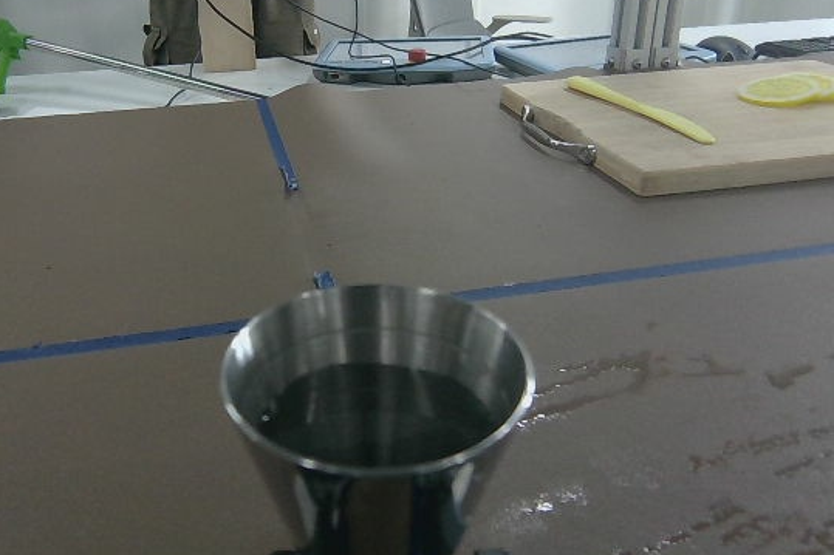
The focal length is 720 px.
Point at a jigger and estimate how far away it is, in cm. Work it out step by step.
Position in the image: (370, 500)
Opposite edges: (237, 427), (514, 427)
Size in the image = 514 − 237 = 277 px
Physical size ≈ 5.9 cm
Distance from the camera = focal length × physical size / size in the image = 720 × 5.9 / 277 = 15.3 cm
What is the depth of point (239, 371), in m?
0.17
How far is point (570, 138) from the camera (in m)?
0.54
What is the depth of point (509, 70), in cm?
119.3
